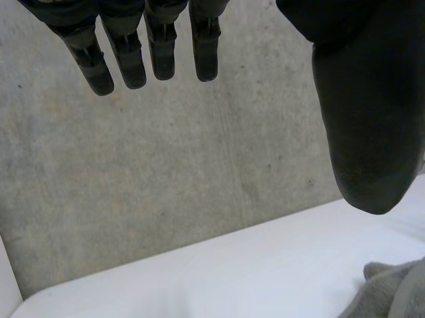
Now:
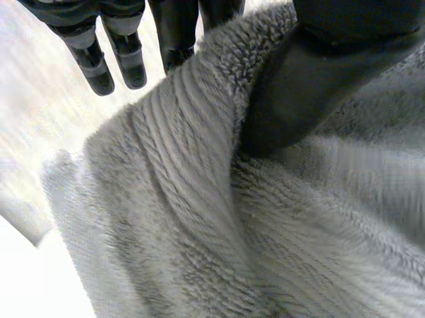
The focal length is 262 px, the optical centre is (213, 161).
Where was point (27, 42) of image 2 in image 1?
[91, 124]
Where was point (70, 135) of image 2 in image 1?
[93, 202]
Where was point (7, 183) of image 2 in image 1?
[26, 229]
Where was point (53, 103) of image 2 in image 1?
[91, 173]
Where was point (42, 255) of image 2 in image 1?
[22, 307]
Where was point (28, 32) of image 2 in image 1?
[95, 117]
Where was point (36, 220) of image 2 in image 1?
[33, 269]
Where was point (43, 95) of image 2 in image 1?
[86, 165]
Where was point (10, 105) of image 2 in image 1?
[58, 166]
